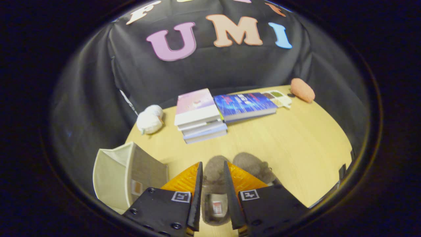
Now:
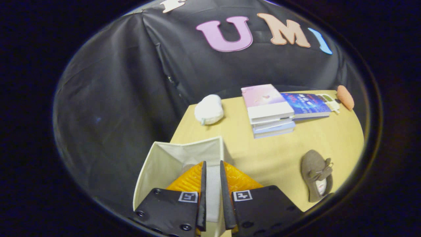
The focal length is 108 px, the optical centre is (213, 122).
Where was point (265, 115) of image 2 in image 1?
[189, 120]
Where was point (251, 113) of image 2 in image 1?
[177, 120]
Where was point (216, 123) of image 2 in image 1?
[157, 132]
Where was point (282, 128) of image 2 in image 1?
[212, 132]
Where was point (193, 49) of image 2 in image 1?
[141, 60]
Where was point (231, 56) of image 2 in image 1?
[176, 64]
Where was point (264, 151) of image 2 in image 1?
[195, 155]
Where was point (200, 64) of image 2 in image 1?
[147, 75]
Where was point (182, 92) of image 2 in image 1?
[133, 104]
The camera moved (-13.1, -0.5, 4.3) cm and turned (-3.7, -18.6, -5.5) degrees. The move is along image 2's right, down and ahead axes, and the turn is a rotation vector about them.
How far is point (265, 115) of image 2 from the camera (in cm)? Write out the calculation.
In image 1: (189, 120)
Lens distortion: too large to triangulate
Depth ≈ 32.5 cm
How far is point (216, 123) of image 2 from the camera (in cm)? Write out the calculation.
In image 1: (157, 132)
Lens distortion: too large to triangulate
Depth ≈ 51.3 cm
